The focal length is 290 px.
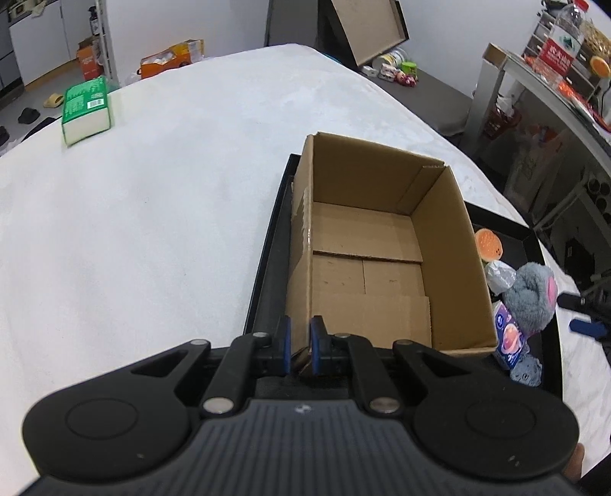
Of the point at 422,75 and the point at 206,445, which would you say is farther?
the point at 422,75

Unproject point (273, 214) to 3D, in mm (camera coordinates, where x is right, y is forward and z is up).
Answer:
(-30, 290, 43)

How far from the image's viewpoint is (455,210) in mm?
240

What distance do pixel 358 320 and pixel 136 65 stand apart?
60.68 inches

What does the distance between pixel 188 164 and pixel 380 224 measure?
0.261 metres

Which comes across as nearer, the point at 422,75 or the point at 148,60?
the point at 422,75

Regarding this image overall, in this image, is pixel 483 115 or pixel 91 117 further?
pixel 483 115

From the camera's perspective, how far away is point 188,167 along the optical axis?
345mm

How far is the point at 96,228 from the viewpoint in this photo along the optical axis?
0.280 m

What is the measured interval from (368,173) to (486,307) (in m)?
0.165

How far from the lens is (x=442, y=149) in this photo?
17.39 inches

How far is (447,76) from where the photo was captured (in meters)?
0.755

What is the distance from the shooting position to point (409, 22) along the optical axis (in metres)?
0.715

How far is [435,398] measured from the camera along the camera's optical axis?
5.8 centimetres

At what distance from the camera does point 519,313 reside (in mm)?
279

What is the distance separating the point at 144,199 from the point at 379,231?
0.923ft

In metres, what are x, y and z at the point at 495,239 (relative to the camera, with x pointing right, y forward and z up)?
(0.262, 0.322, 0.022)

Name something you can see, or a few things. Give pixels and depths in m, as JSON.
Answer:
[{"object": "open cardboard box", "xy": [382, 244], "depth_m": 0.287}, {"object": "green tissue pack", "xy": [87, 111], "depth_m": 0.331}, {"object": "worktop", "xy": [152, 198], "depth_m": 0.311}, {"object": "shallow black tray", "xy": [267, 251], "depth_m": 0.279}]
